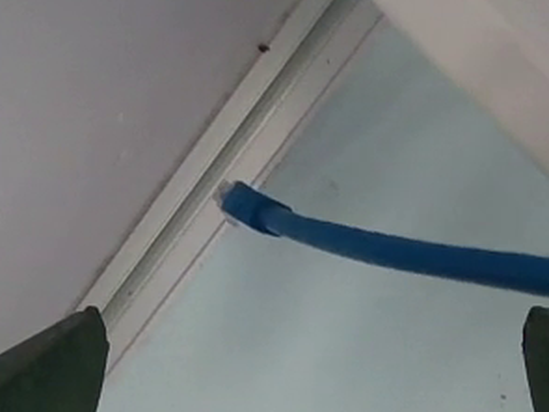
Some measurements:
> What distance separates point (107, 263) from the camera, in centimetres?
25.2 centimetres.
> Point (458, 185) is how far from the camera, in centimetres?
It's 19.1 centimetres away.
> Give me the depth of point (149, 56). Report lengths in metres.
About 0.219 metres.
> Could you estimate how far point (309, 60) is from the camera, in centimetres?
About 21.8 centimetres.
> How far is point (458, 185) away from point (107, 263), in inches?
Around 4.9 inches.
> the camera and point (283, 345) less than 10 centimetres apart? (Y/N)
N
